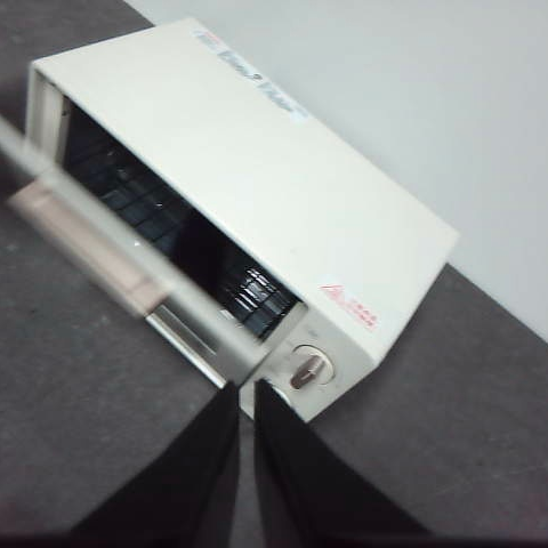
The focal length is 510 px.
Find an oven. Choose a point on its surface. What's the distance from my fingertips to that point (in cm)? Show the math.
Where the fingertips would meet: pixel (248, 396), depth ≈ 12.3 cm
Oven: pixel (247, 137), depth ≈ 45.7 cm
Ahead = object depth - fingertip depth = 45.7 - 12.3 = 33.4 cm
Right of the fingertips ≈ 0.2 cm
Down from the fingertips ≈ -15.0 cm
Distance = √(ahead² + right² + down²) = √(33.4² + 0.2² + (-15.0)²) = 36.6 cm
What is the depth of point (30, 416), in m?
0.452
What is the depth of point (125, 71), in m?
0.445
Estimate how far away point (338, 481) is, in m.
0.076
